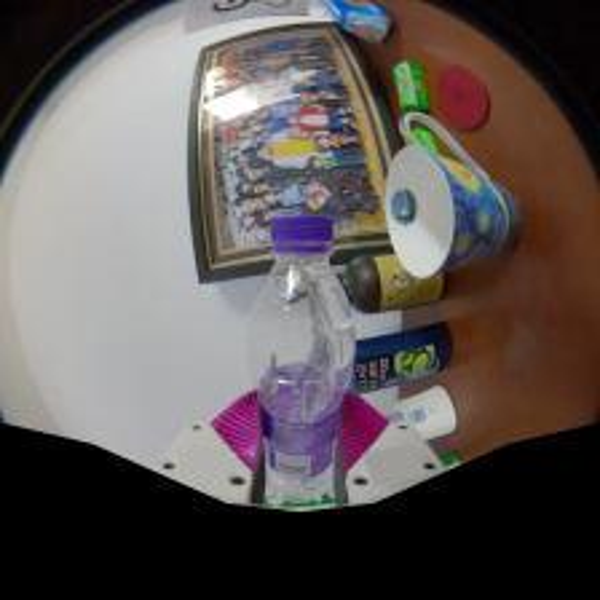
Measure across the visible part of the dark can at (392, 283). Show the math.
Physical size: about 6.2 cm
Edges: (392, 255), (392, 309)
Apparent size = 309 - 255 = 54 px
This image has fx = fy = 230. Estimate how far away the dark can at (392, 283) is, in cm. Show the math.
Depth = focal length * physical size / apparent size = 230 * 6.2 / 54 = 26.4 cm
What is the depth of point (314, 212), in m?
0.32
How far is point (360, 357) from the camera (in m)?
0.26
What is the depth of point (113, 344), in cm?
42.8
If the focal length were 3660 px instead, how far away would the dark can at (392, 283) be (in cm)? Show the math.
Depth = focal length * physical size / apparent size = 3660 * 6.2 / 54 = 420.2 cm
